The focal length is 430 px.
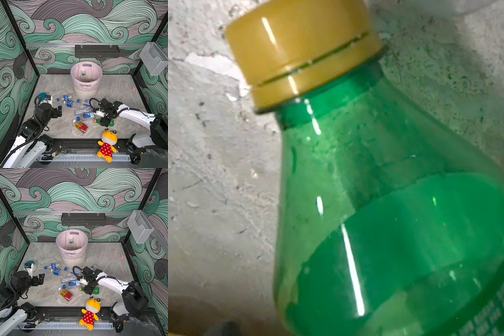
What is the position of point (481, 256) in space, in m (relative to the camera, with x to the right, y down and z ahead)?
(0.029, 0.016, 0.085)

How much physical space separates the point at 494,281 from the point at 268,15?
6.6cm

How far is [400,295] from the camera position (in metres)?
0.085

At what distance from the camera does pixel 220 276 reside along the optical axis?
17.0cm

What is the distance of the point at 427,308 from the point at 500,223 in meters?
0.022

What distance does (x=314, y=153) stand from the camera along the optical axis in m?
0.090

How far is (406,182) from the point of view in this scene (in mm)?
88

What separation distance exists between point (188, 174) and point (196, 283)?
41 mm

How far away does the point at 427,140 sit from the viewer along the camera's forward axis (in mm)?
93

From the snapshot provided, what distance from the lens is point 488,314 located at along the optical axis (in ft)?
0.279

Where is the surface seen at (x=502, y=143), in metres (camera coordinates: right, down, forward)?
(0.052, -0.007, 0.126)

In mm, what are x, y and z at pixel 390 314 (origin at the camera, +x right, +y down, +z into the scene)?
(11, 25, 85)

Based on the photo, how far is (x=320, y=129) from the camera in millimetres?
89

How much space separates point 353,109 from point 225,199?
8.1 centimetres

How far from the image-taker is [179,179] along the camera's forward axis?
0.156 meters

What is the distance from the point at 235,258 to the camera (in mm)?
165
